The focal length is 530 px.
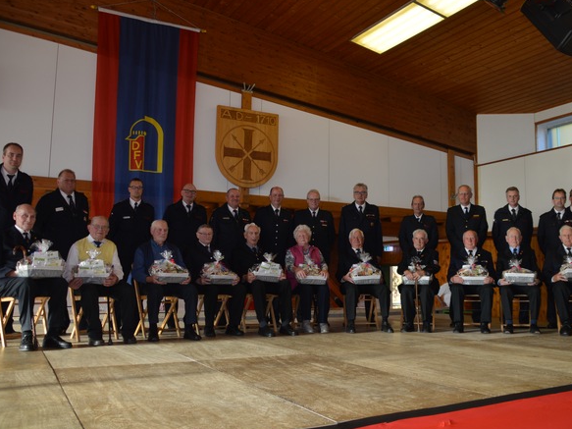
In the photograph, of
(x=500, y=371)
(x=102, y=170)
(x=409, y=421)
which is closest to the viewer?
(x=409, y=421)

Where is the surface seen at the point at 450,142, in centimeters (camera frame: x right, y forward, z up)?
(347, 1104, 151)

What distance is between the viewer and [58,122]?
727 centimetres

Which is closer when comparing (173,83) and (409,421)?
(409,421)

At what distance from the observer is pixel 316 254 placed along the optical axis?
579 centimetres

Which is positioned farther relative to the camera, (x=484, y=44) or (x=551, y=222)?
(x=484, y=44)

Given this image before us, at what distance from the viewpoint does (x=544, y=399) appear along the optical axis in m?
2.34

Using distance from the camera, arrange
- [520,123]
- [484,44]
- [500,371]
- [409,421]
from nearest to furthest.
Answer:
[409,421] < [500,371] < [484,44] < [520,123]

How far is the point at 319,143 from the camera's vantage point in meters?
9.29

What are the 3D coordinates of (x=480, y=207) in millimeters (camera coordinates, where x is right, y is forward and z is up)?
(2444, 6572, 86)

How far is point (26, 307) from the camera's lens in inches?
164

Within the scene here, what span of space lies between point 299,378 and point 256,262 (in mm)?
2679

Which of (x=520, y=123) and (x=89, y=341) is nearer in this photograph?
(x=89, y=341)

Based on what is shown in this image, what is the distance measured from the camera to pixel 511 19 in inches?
309

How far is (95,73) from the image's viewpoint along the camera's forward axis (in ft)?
24.7

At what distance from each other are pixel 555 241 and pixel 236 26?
5.63 m

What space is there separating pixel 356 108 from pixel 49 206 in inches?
241

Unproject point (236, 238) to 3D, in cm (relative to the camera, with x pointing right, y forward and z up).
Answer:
(-54, 586, -26)

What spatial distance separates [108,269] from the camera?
4.52 metres

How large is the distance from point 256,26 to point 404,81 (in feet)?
10.7

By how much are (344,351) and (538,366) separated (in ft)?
4.50

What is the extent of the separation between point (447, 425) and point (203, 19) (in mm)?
7501

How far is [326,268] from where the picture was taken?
5581mm
